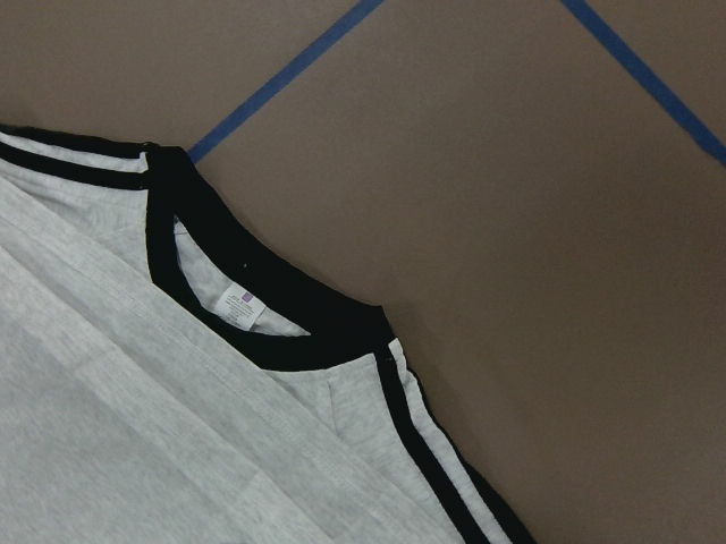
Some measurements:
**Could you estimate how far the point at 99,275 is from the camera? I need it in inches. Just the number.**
12.7

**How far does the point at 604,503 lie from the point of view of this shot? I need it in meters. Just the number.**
0.278

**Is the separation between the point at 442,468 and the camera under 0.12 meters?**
No

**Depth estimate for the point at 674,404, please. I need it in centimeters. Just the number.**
27.8

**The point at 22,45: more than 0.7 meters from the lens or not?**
No

